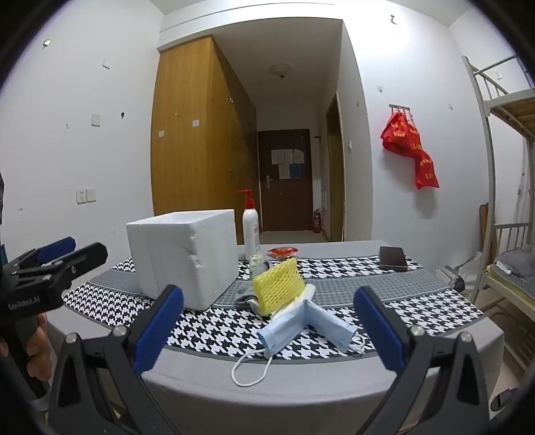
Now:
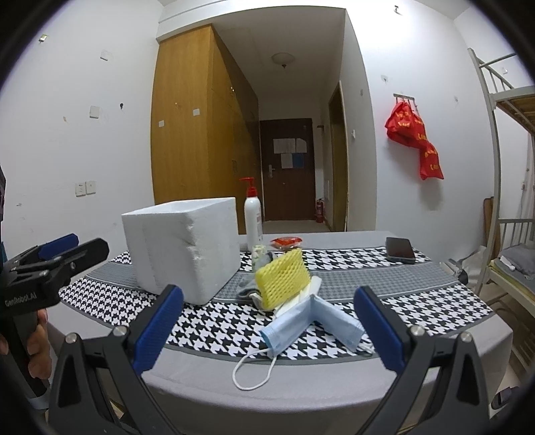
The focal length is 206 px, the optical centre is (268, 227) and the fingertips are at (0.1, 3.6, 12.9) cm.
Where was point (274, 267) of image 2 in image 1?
[269, 275]
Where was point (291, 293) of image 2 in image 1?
[286, 300]
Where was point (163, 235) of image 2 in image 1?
[166, 244]
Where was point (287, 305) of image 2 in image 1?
[282, 310]
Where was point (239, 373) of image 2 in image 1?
[237, 371]
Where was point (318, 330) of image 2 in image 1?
[312, 333]
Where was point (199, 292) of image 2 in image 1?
[199, 298]
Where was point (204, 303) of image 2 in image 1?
[204, 308]
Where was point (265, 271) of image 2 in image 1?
[262, 278]
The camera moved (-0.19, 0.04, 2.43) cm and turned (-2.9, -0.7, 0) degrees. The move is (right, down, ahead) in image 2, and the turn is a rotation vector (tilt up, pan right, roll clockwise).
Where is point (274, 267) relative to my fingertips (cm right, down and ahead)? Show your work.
In image 1: (269, 275)
Lens distortion: small
Corrected for the turn = (269, 275) rotated by (2.9, 0.7, 0) degrees = (271, 264)
Parallax in x = 271 − 274 = -3 px, too small to triangulate
Estimated depth ≈ 30.2 cm
Right of the camera = (x − centre x) × depth ÷ focal length = (274 − 268) × 30.2 ÷ 206 = 0.9 cm
Down from the camera = (y − centre y) × depth ÷ focal length = (267 − 227) × 30.2 ÷ 206 = 5.9 cm
Offset = (right, down, depth) − fingertips = (0.9, 5.9, 30.2) − (0.1, 3.6, 12.9) = (0.8, 2.3, 17.3) cm
Between the fingers? no
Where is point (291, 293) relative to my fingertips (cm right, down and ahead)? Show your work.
In image 1: (286, 300)
Lens distortion: small
Corrected for the turn = (286, 300) rotated by (2.9, 0.7, 0) degrees = (288, 289)
Parallax in y = 289 − 293 = -4 px, too small to triangulate
Estimated depth ≈ 32.1 cm
Right of the camera ≈ 3.7 cm
Down from the camera ≈ 10.8 cm
Offset = (right, down, depth) − fingertips = (3.7, 10.8, 32.1) − (0.1, 3.6, 12.9) = (3.6, 7.2, 19.2) cm
Between the fingers? no
